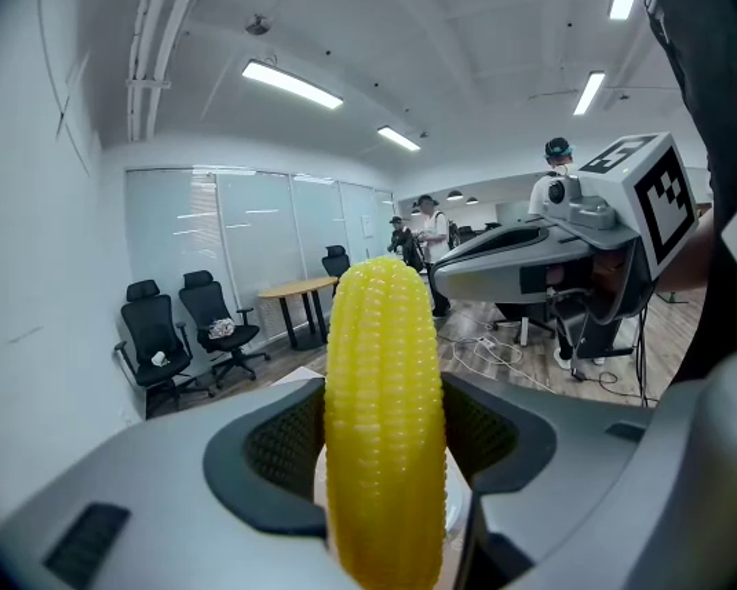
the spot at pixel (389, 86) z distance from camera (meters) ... 2.40
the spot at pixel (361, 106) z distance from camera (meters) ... 2.65
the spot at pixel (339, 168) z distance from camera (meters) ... 3.50
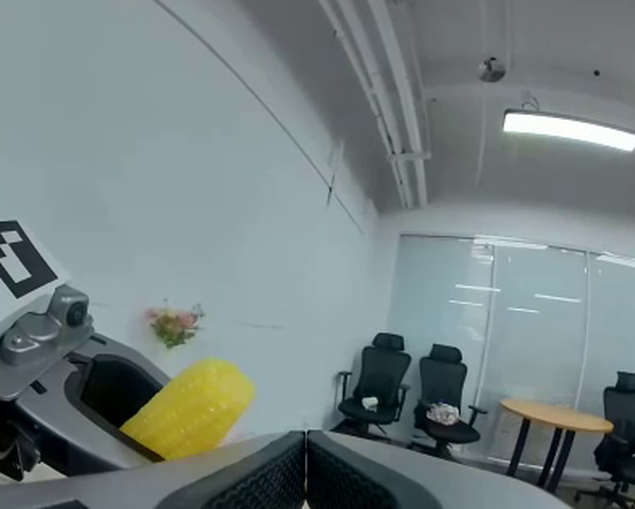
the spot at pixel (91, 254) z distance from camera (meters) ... 0.53
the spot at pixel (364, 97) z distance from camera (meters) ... 2.54
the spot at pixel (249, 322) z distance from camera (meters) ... 1.08
